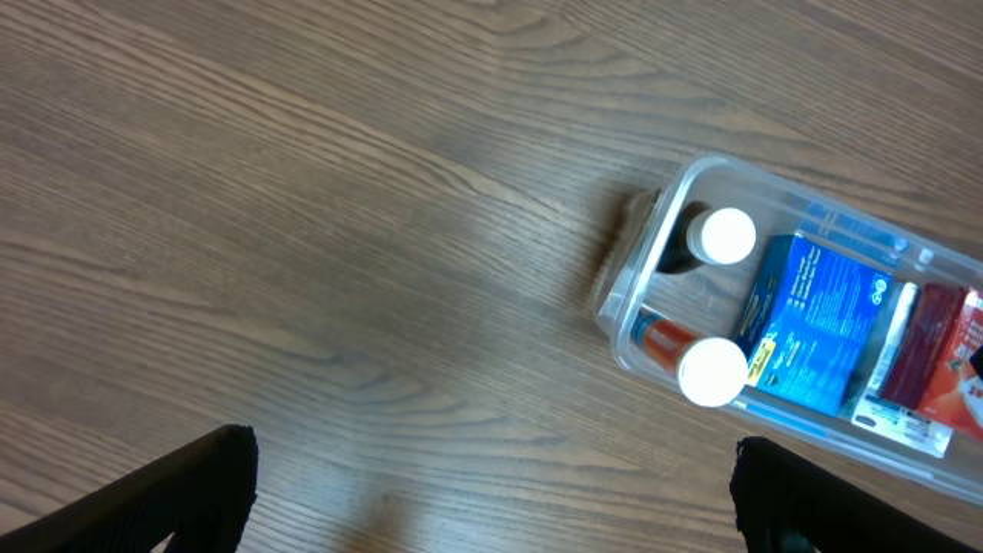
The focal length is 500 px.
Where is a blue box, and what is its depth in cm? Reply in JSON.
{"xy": [820, 292], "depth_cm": 34.9}
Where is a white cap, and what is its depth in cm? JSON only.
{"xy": [722, 235], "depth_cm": 25.9}
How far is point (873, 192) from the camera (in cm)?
38.5
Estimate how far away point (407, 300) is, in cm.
36.7
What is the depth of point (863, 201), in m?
0.39
